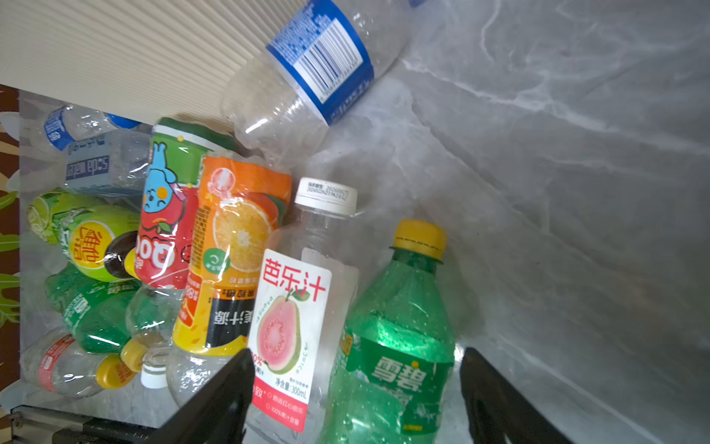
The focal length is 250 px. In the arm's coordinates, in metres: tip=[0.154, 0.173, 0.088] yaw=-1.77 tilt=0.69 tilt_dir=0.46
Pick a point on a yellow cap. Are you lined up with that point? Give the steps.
Yellow cap: at (420, 236)
Going straight down, the gripper lands at: (379, 334)
Error right in the image ~ 0.016 m
Error up in the image ~ 0.044 m
Image right, in the arm's axes = (cos(yaw), sin(yaw)) = (cos(-1.77), sin(-1.77)) = (-0.198, -0.980)
Image up, in the arm's axes = (-sin(yaw), cos(yaw)) = (0.980, -0.198)
Move = error right * image right + error up * image up = 0.016 * (-0.198, -0.980) + 0.044 * (0.980, -0.198) = (0.040, -0.024) m
Target = tip + move = (0.154, 0.173) + (0.040, -0.024) = (0.194, 0.149) m
Distance to move = sqrt(0.040**2 + (-0.024)**2) = 0.047 m
Lined up (within 0.02 m)? 0.047 >= 0.02, so no
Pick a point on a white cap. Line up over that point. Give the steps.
White cap: at (321, 195)
Going straight down, the gripper lands at: (379, 334)
Error right in the image ~ -0.039 m
Error up in the image ~ 0.069 m
Image right, in the arm's axes = (cos(yaw), sin(yaw)) = (cos(-1.77), sin(-1.77)) = (-0.198, -0.980)
Image up, in the arm's axes = (-sin(yaw), cos(yaw)) = (0.980, -0.198)
Move = error right * image right + error up * image up = -0.039 * (-0.198, -0.980) + 0.069 * (0.980, -0.198) = (0.075, 0.025) m
Target = tip + move = (0.154, 0.173) + (0.075, 0.025) = (0.229, 0.198) m
Distance to move = sqrt(0.075**2 + 0.025**2) = 0.079 m
Lined up before the move (within 0.02 m)? 0.079 >= 0.02, so no
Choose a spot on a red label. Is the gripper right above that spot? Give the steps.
Red label: at (63, 344)
Going straight down, the gripper lands at: (379, 334)
Error right in the image ~ -0.345 m
Error up in the image ~ -0.058 m
Image right, in the arm's axes = (cos(yaw), sin(yaw)) = (cos(-1.77), sin(-1.77)) = (-0.198, -0.980)
Image up, in the arm's axes = (-sin(yaw), cos(yaw)) = (0.980, -0.198)
Move = error right * image right + error up * image up = -0.345 * (-0.198, -0.980) + (-0.058) * (0.980, -0.198) = (0.011, 0.350) m
Target = tip + move = (0.154, 0.173) + (0.011, 0.350) = (0.165, 0.523) m
Distance to move = sqrt(0.011**2 + 0.350**2) = 0.350 m
Lined up (within 0.02 m)? 0.350 >= 0.02, so no
